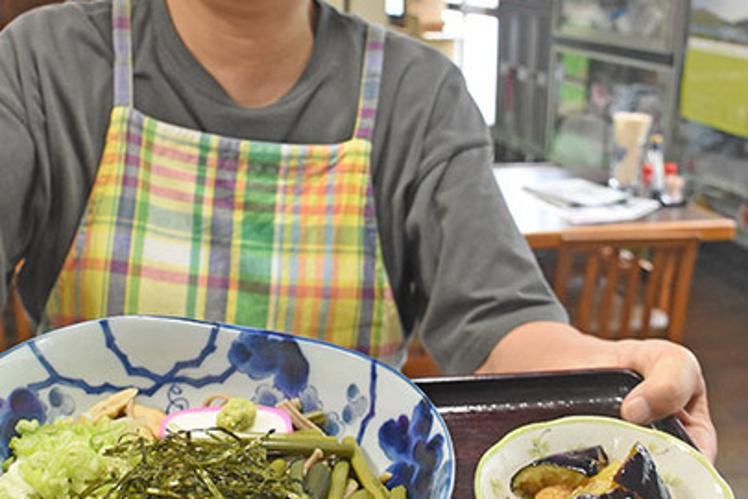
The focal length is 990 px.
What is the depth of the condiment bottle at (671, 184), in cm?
367.0
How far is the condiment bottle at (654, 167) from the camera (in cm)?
370.5
